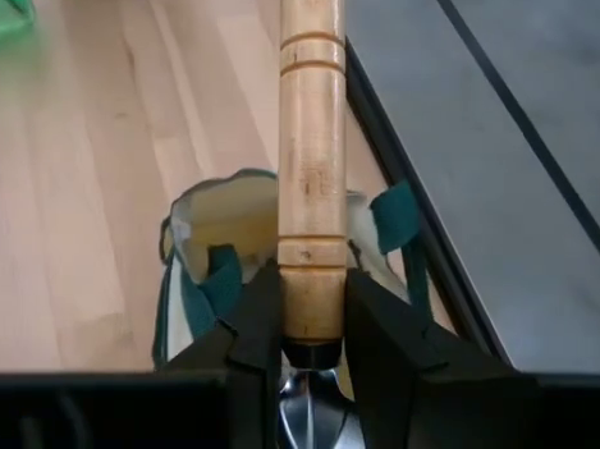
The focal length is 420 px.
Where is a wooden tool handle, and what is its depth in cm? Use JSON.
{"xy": [312, 250], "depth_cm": 10.2}
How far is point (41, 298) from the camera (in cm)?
28.7
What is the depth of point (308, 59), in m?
0.111
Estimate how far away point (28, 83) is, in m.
0.349
